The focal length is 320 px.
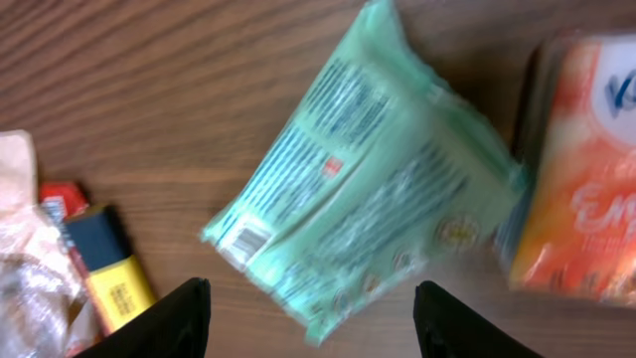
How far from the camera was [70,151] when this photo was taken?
182 millimetres

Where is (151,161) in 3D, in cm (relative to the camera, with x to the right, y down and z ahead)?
(-8.5, -0.8, 16.6)

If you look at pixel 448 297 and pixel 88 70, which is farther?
pixel 88 70

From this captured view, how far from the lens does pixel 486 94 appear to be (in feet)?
0.357

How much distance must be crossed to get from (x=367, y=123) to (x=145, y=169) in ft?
0.411

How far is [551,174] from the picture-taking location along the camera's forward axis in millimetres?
88

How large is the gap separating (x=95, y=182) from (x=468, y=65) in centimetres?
19.8

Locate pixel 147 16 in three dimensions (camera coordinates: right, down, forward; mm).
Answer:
(-72, -69, 137)

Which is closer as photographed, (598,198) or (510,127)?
(598,198)

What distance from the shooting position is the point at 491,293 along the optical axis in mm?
134

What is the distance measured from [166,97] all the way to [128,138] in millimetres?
36

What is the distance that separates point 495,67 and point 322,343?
15.6 centimetres

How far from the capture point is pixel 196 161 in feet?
0.516

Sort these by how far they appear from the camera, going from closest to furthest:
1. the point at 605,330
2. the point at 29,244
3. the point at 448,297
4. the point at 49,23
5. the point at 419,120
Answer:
the point at 448,297 → the point at 419,120 → the point at 605,330 → the point at 49,23 → the point at 29,244

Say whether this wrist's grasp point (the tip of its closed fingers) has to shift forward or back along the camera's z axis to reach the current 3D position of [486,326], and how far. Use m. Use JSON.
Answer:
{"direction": "back", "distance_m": 0.030}

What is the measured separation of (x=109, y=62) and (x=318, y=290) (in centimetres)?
14.3

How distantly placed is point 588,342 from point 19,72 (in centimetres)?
30.0

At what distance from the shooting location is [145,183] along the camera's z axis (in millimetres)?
173

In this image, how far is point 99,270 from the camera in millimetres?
182

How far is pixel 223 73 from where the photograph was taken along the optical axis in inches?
5.36

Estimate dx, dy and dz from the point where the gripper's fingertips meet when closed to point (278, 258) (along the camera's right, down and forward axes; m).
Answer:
(-0.015, -0.002, 0.037)

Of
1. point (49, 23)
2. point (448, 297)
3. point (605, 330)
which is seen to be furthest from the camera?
point (49, 23)

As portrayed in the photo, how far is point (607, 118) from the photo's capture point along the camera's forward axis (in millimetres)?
78

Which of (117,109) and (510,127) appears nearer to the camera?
(510,127)

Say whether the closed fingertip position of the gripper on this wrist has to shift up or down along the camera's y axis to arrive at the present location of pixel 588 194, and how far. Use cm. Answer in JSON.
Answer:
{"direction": "up", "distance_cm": 3.0}

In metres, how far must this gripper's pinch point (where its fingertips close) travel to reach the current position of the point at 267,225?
0.042

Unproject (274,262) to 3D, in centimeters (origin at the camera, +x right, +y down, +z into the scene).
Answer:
(-1.7, 3.5, 13.3)
